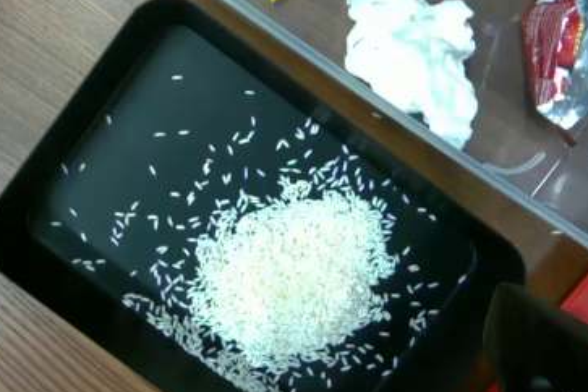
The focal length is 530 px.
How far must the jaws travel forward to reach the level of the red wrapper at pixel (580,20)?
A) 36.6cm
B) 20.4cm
B
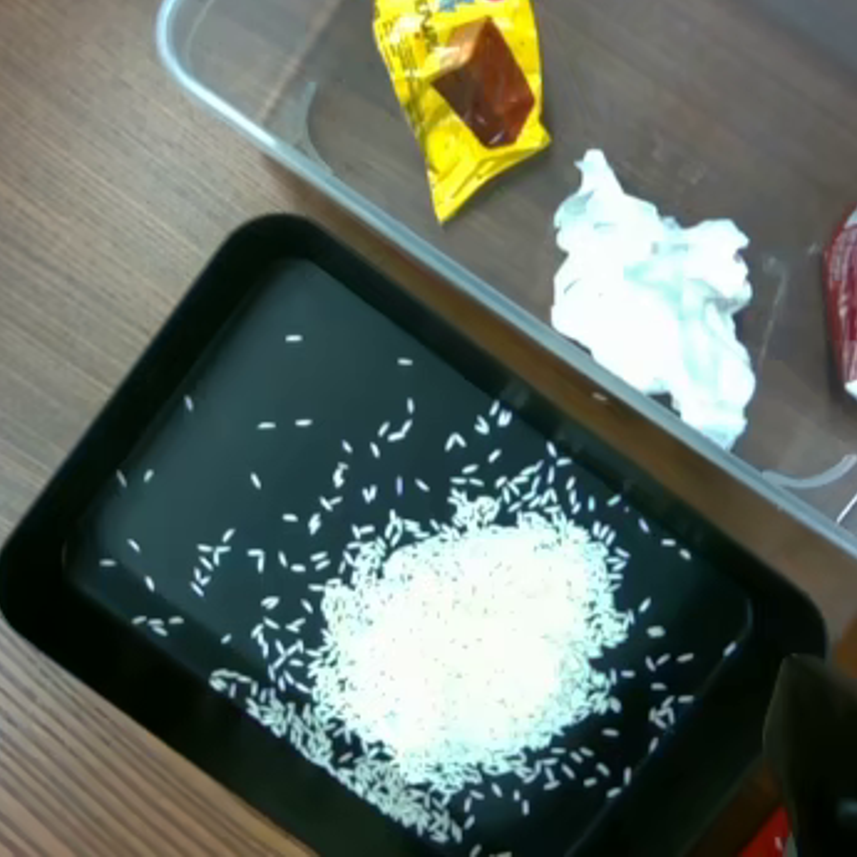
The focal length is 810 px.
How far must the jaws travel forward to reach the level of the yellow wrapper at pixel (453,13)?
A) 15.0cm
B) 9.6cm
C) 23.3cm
C
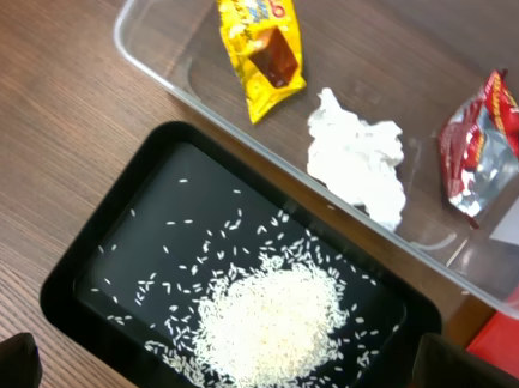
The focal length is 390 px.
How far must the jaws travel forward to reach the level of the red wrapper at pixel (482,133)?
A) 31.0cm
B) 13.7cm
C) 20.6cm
C
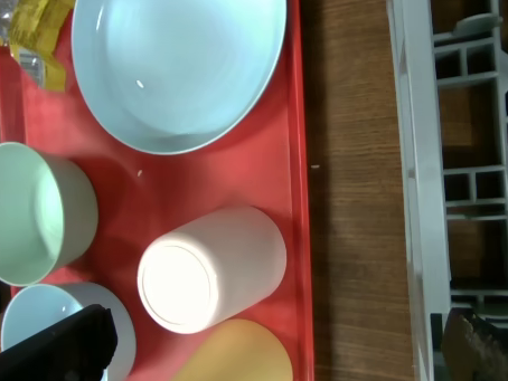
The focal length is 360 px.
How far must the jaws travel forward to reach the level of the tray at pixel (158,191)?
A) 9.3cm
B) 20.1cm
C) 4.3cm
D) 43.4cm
B
